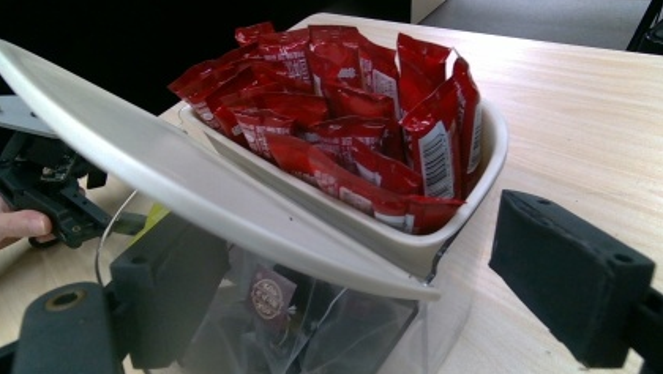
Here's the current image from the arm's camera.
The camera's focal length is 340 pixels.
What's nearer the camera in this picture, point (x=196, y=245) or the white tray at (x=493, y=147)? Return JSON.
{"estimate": "point (x=196, y=245)"}
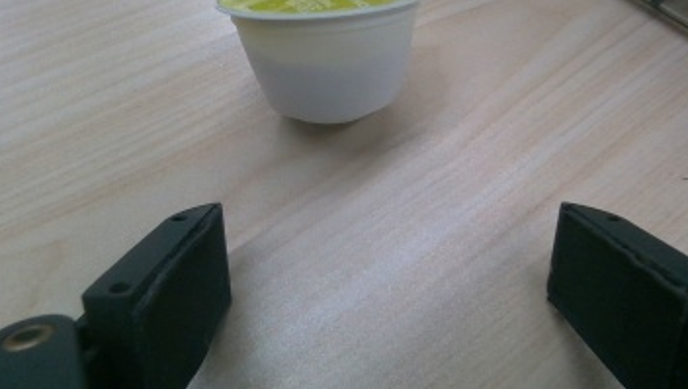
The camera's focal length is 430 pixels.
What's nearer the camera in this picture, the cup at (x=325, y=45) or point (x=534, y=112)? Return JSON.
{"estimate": "cup at (x=325, y=45)"}
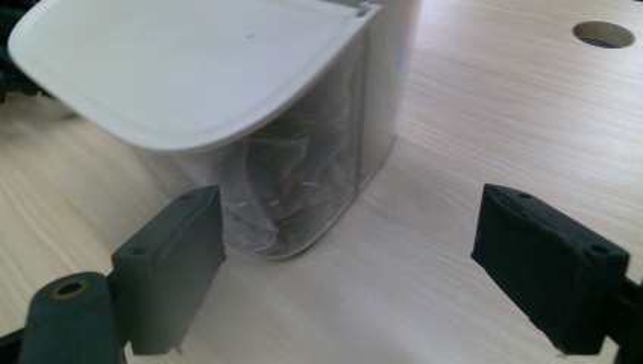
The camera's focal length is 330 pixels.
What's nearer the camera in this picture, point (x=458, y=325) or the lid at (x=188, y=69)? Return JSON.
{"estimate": "lid at (x=188, y=69)"}
